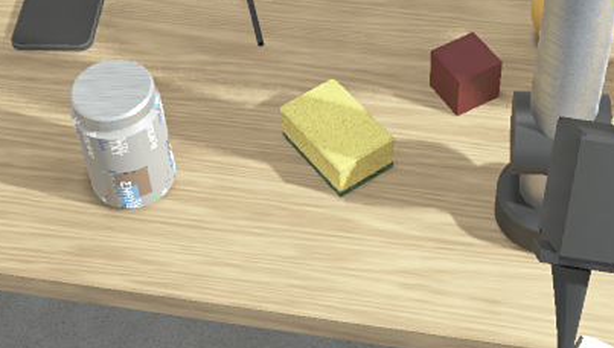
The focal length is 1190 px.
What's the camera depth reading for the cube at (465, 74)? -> 0.998m
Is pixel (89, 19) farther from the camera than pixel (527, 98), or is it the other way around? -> Pixel (89, 19)
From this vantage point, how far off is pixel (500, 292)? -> 0.912m
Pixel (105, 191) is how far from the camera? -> 0.964m
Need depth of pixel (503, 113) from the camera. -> 1.025m
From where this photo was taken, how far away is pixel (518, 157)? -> 0.858m
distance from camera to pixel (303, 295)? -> 0.919m
